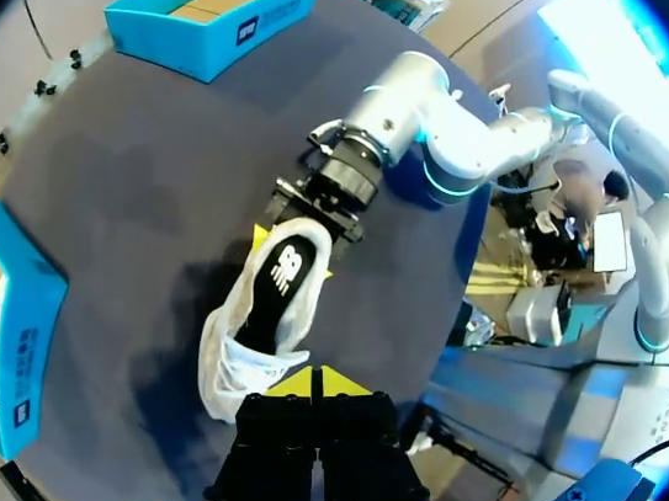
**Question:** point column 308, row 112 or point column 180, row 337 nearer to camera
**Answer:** point column 180, row 337

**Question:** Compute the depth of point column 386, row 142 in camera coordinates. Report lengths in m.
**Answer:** about 0.297 m

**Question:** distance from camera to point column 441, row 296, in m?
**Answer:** about 0.472 m

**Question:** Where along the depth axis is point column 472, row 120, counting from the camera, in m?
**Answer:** about 0.293 m

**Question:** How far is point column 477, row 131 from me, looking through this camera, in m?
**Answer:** about 0.290 m

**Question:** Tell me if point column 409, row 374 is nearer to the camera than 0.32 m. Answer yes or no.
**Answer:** no

